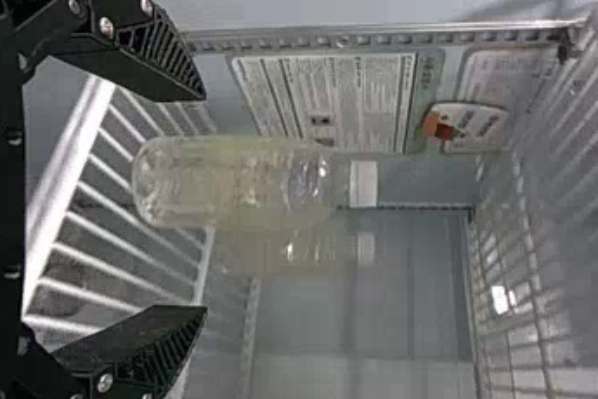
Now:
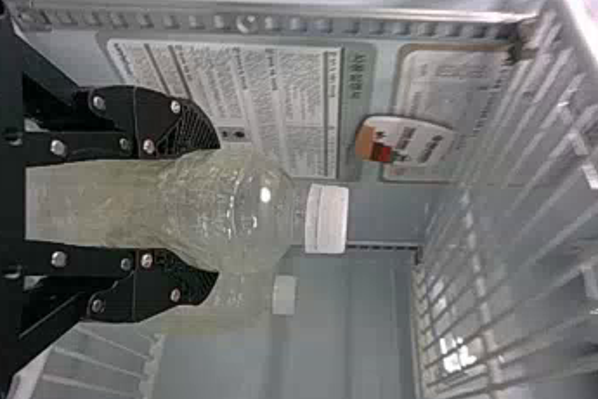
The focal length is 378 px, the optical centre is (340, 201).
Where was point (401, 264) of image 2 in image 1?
[456, 222]
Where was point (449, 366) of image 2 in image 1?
[499, 308]
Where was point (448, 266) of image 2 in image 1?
[499, 224]
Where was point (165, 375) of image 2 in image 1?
[263, 314]
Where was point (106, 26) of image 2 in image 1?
[235, 49]
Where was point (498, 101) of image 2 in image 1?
[548, 87]
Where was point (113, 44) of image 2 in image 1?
[237, 60]
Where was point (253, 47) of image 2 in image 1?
[345, 56]
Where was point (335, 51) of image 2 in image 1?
[410, 55]
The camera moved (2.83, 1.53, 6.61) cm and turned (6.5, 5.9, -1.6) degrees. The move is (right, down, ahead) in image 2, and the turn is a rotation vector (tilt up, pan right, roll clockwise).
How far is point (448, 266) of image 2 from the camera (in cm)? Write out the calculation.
Match in image 1: (499, 224)
Lens distortion: small
Without the rotation = (499, 224) rotated by (-6.5, -5.9, 1.6) degrees = (455, 270)
Shift in x = 455 − 448 = 7 px, too small to triangulate
Depth by eye ≈ 32.0 cm
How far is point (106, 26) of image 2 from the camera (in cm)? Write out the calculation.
Match in image 1: (235, 49)
Lens distortion: small
Without the rotation = (235, 49) rotated by (-6.5, -5.9, 1.6) degrees = (200, 89)
Shift in x = 200 − 106 = 94 px
Pixels from centre = 200 − 340 = -140 px
Depth = (focal length × move right − pixels from centre × move ahead) ÷ shift = (378 × 2.83 − (-140) × 6.61) ÷ 94 = (1069.74 − (-925.4)) ÷ 94 = 1995.14 ÷ 94 = 21.2 cm
